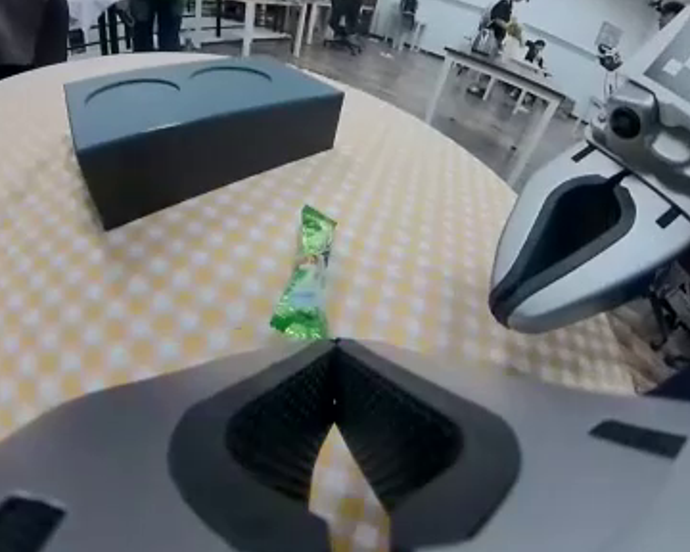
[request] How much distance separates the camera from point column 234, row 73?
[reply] The depth is 237 mm.
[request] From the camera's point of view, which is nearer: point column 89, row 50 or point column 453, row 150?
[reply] Going with point column 453, row 150.
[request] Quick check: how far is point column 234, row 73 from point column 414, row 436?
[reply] Best guess: 325 mm.
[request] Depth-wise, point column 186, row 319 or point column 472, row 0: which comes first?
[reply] Point column 186, row 319 is in front.
